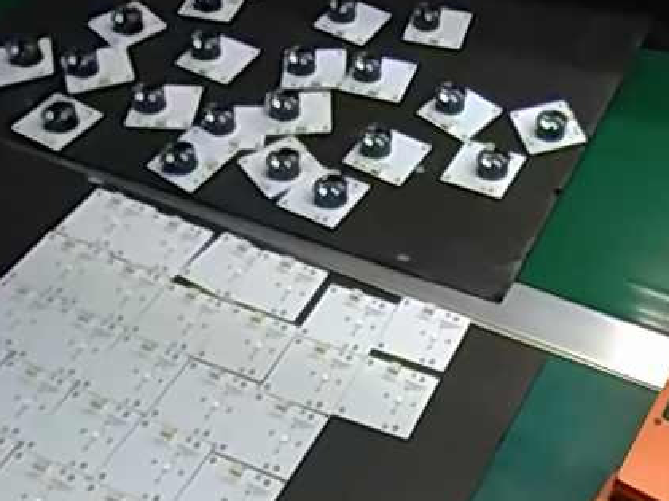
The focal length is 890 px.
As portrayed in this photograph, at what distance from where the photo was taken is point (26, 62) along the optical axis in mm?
755

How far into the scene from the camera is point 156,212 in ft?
2.112

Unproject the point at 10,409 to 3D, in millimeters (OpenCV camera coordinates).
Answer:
(-172, 90, 542)

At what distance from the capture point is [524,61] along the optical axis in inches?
27.55

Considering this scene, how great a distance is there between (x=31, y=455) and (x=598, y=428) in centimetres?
31.0

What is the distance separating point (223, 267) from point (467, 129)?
0.667 feet

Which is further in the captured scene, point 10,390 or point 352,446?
point 10,390

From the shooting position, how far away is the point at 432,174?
63.7 cm

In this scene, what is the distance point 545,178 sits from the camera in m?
0.618

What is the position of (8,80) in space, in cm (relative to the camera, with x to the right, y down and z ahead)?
(-23.4, -12.6, 75.3)

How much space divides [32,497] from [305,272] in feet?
0.651

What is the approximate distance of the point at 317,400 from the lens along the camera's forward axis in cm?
52.4

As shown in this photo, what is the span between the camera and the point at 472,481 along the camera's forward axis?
0.478m

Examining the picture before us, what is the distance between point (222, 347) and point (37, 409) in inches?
4.04

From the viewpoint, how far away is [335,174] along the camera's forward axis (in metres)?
0.636

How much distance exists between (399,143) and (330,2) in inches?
6.36

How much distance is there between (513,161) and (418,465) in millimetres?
242

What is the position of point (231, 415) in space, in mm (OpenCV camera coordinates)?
(-54, 94, 525)

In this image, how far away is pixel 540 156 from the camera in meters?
0.635
